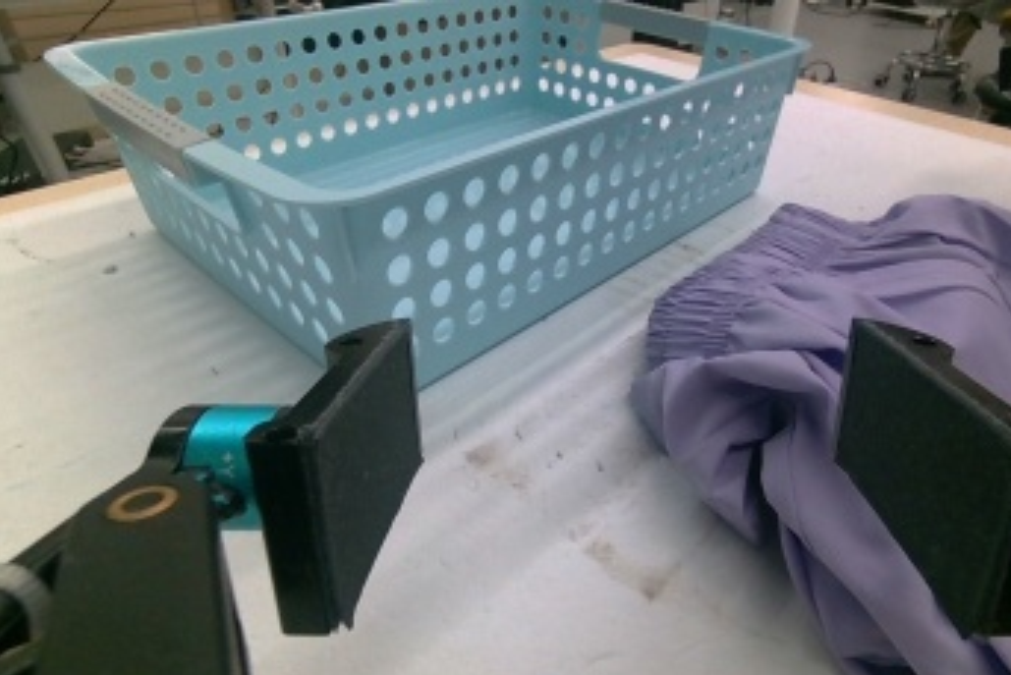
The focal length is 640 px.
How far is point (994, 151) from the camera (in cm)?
46.2
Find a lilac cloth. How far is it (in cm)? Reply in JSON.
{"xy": [950, 269], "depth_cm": 22.9}
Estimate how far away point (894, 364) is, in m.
0.093
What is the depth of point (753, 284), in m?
0.229
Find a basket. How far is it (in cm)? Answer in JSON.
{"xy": [499, 207], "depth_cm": 21.1}
